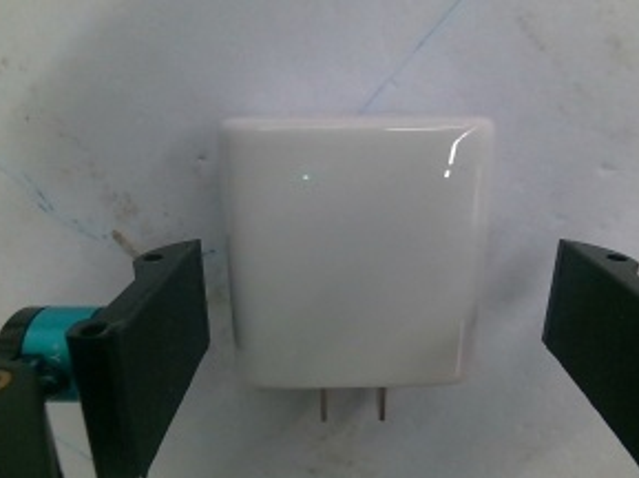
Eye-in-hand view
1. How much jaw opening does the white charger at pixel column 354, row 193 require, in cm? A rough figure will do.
Roughly 4 centimetres.
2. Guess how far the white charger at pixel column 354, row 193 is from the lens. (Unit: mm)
Roughly 78 millimetres.
